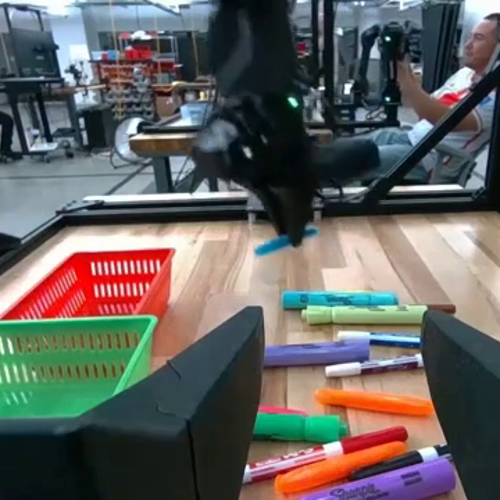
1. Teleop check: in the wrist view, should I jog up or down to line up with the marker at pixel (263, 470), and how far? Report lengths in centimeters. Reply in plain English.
That's 16.7cm down, gripper frame.
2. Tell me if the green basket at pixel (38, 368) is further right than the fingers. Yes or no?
no
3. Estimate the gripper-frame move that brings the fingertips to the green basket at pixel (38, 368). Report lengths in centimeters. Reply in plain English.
It's 22.9cm left, 15.2cm down and 20.7cm forward.
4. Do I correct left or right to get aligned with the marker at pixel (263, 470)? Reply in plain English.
Left, as far as I can tell.
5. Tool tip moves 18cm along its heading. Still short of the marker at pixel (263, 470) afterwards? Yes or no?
no
